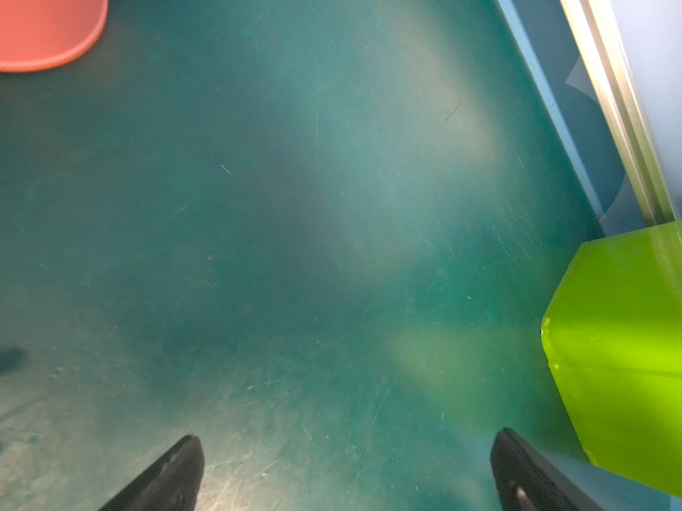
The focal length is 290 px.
How far is the spot at (452, 174) from me, looking through this camera in cm? -> 28.0cm
Need the closer of the spot at (649, 315) and the spot at (285, 124) to the camera. -> the spot at (285, 124)
Estimate the camera's range to the spot at (319, 443). Measure in cm. -> 17.2cm
